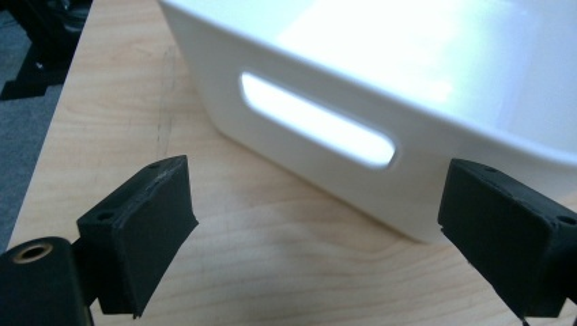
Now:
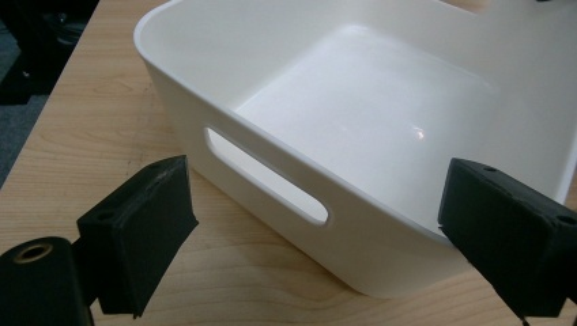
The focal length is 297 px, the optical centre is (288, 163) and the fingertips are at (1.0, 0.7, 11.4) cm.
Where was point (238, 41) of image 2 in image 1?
out of view
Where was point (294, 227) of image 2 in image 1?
[343, 177]
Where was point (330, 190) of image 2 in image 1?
[401, 120]
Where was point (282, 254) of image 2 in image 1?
[326, 208]
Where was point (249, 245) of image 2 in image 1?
[291, 201]
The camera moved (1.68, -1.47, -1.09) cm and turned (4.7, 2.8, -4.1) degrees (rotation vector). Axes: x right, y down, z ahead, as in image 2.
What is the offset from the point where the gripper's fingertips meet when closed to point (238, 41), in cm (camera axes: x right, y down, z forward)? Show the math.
Match in image 1: out of view, so can't triangulate
Depth ≈ 21.9 cm
Right of the camera = (x − centre x) × depth ÷ focal length = (238 − 288) × 21.9 ÷ 297 = -3.7 cm
Down from the camera = (y − centre y) × depth ÷ focal length = (41 − 163) × 21.9 ÷ 297 = -9.0 cm
From the fingertips = (right, down, depth) − fingertips = (-3.7, -9.0, 21.9) − (1.0, 0.7, 11.4) = (-4.7, -9.7, 10.5) cm
If I closed now, would that point be between the fingertips? no
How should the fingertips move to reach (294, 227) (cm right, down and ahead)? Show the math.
Match in image 1: (343, 177)
Lens distortion: small
Without the rotation = (343, 177) rotated by (-4.7, -2.8, 4.1) degrees = (326, 205)
Shift in x = 326 − 294 = 32 px
Pixels from centre = 326 − 288 = 38 px
Depth = (focal length × move right − pixels from centre × move ahead) ÷ shift = (297 × 1.68 − 38 × (-1.09)) ÷ 32 = (498.96 − (-41.42)) ÷ 32 = 540.38 ÷ 32 = 16.9 cm
Right of the camera = (x − centre x) × depth ÷ focal length = (294 − 288) × 16.9 ÷ 297 = 0.3 cm
Down from the camera = (y − centre y) × depth ÷ focal length = (227 − 163) × 16.9 ÷ 297 = 3.6 cm
From the fingertips = (right, down, depth) − fingertips = (0.3, 3.6, 16.9) − (1.0, 0.7, 11.4) = (-0.7, 2.9, 5.5) cm
If I closed now, would that point be between the fingertips? no
